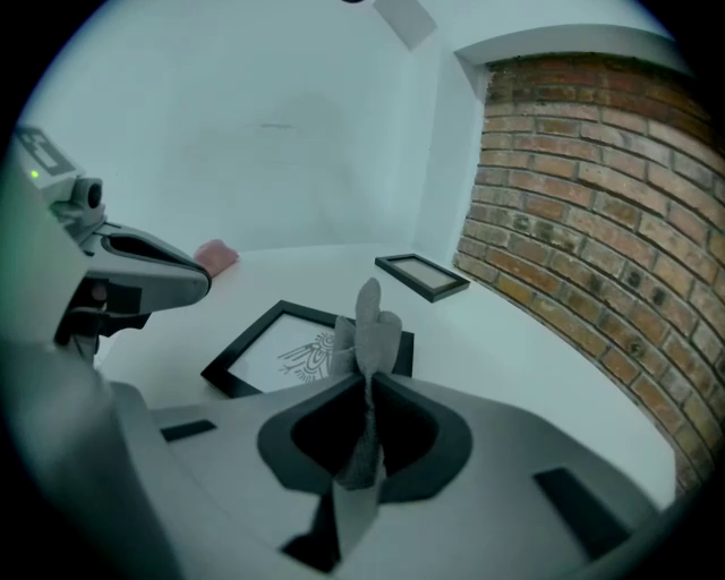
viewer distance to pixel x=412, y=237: 48.9 centimetres
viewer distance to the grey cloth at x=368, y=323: 12.2 centimetres
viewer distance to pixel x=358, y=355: 11.1 centimetres
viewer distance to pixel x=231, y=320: 16.1 centimetres
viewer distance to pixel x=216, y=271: 23.7 centimetres
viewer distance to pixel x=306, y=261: 32.4 centimetres
